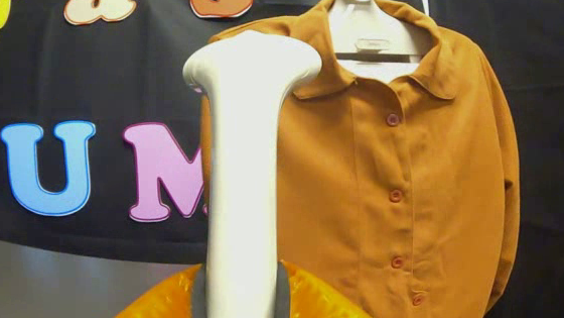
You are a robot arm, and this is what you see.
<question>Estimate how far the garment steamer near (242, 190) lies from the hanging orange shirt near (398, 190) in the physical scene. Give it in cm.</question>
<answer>28.8 cm</answer>
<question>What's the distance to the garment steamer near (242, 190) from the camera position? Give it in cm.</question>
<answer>12.8 cm</answer>
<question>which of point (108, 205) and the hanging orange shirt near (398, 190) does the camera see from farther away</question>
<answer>Point (108, 205)</answer>
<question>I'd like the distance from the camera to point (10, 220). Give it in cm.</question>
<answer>73.4 cm</answer>
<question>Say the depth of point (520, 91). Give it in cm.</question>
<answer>71.3 cm</answer>
